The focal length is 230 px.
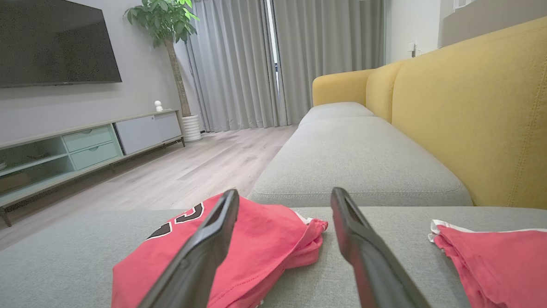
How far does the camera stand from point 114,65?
2.489 m

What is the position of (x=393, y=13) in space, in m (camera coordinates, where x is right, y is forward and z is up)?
(1.304, 2.547, 1.527)

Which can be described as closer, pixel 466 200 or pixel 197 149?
pixel 466 200

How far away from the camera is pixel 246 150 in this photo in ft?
8.020

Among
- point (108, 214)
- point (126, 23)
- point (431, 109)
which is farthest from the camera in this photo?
point (126, 23)

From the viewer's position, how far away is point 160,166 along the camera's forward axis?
226.7 centimetres

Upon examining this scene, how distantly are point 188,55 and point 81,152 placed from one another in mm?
2498

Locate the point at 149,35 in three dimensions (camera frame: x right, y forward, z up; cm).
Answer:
(-158.7, 309.1, 151.0)

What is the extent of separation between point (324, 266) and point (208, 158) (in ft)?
7.257

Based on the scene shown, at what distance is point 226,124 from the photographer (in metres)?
3.952

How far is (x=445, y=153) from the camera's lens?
2.187 ft

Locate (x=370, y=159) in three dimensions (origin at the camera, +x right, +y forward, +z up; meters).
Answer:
(0.280, 0.652, -0.015)

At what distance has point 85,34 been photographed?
223.2cm

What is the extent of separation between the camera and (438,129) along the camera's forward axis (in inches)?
28.89

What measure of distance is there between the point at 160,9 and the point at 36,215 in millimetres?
2503

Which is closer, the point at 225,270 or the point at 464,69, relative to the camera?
the point at 225,270

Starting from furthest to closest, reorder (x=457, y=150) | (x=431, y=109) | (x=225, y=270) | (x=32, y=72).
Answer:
(x=32, y=72) → (x=431, y=109) → (x=457, y=150) → (x=225, y=270)

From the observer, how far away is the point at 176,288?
61mm

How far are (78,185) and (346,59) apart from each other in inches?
134.76

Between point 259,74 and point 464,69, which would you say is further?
point 259,74

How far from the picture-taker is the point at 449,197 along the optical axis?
49.6 centimetres

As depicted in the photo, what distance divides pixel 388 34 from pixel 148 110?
3.095 m

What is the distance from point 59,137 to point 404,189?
2255 millimetres
